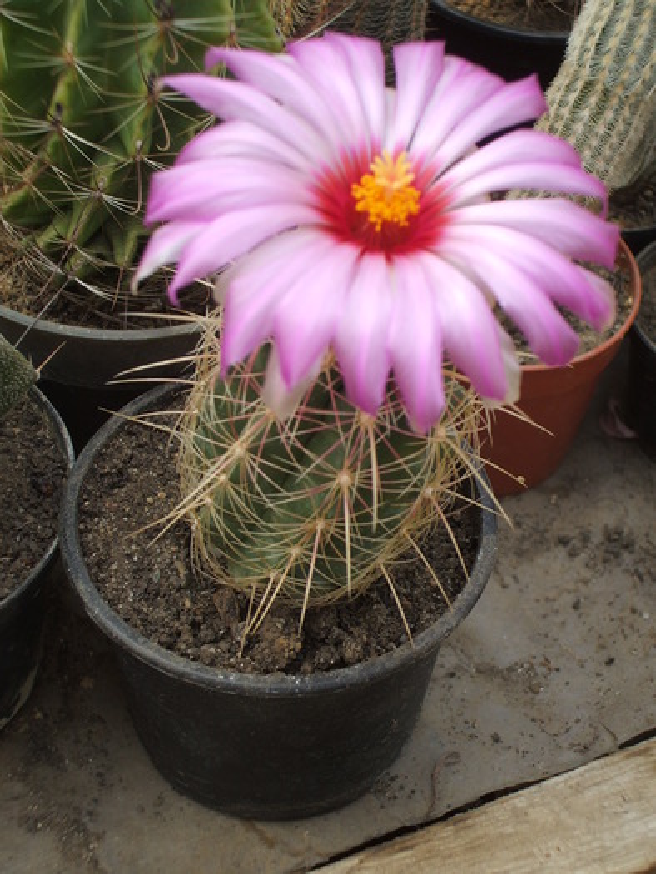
**Question:** The flowering cactus seen at 362,293 and the orange clay pot seen at 551,408: which of them is farther from the lens?
**Answer:** the orange clay pot

**Question:** Based on this photo, what's the distance between the flowering cactus seen at 362,293 and the green cactus stem seen at 310,486? (in cm)
**Answer:** 7.2 centimeters

**Question:** Could you tell me whether the pot rim seen at 230,675 would fit into a gap 4 centimeters wide?
**Answer:** no

**Question:** The pot rim seen at 230,675 and the orange clay pot seen at 551,408: distance? (in cm)
**Answer:** 17.1 centimeters

